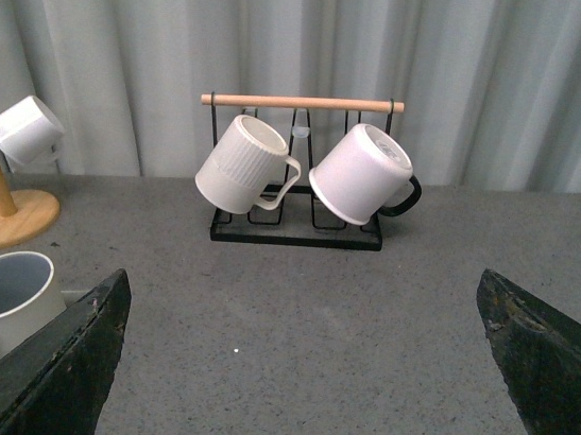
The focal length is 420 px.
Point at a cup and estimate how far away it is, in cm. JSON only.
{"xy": [233, 179], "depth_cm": 48.9}
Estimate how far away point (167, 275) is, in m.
0.50
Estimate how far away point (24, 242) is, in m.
0.56
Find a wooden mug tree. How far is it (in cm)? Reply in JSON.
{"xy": [6, 220], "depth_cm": 58.5}
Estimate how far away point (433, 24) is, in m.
0.60
